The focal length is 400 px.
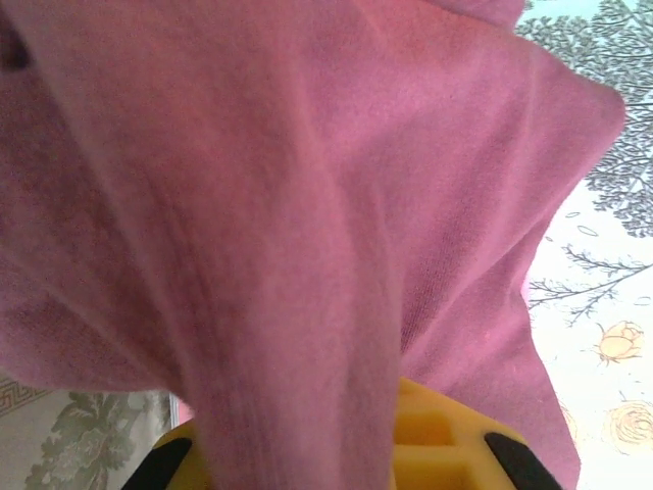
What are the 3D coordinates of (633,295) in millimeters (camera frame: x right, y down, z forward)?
(135, 22, 174)

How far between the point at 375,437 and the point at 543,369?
142 millimetres

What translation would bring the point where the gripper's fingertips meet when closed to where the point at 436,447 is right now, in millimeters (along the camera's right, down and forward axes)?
(15, -3, -33)

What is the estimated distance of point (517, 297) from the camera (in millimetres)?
164

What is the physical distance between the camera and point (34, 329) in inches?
3.11

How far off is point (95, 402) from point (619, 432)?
0.252 metres

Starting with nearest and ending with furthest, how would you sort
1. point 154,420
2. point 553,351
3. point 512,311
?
point 512,311
point 553,351
point 154,420

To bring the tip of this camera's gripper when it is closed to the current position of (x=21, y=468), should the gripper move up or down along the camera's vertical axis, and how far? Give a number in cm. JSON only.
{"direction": "down", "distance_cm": 5.7}

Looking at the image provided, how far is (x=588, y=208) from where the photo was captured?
175mm

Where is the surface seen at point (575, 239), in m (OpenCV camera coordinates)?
(0.110, -0.003, 0.177)

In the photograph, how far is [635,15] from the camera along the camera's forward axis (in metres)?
0.167

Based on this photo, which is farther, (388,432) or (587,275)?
(587,275)

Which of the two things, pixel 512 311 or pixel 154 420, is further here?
pixel 154 420

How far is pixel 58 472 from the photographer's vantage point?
0.178 meters

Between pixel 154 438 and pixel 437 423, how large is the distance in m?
0.219

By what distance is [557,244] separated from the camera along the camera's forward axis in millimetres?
178

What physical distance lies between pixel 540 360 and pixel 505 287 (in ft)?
0.153

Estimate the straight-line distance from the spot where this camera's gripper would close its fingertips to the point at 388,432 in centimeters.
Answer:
2.9

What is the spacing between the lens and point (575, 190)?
175 millimetres

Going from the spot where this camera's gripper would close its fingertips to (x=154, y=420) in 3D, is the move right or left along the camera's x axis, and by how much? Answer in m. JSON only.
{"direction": "left", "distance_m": 0.105}

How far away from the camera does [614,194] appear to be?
17.3cm

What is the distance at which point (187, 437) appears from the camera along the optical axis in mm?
65

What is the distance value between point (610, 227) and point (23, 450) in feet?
0.878

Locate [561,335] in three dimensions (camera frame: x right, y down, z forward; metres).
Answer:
(0.106, 0.041, 0.180)

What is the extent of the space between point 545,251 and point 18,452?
24.0 cm

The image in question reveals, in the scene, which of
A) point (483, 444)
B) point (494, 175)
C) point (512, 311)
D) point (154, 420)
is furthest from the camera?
point (154, 420)

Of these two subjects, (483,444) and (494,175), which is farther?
(494,175)
